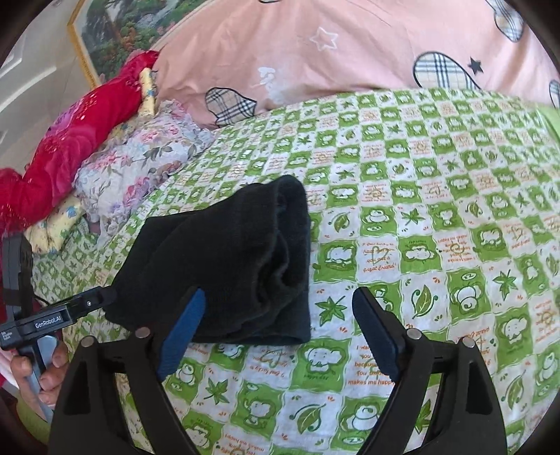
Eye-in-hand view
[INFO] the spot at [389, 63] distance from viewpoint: 31.3 centimeters
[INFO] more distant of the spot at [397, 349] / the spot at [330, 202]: The spot at [330, 202]
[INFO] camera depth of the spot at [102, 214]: 42.4 centimeters
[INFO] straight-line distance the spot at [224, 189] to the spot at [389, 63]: 44.6 centimeters
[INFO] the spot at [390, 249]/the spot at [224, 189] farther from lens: The spot at [224, 189]
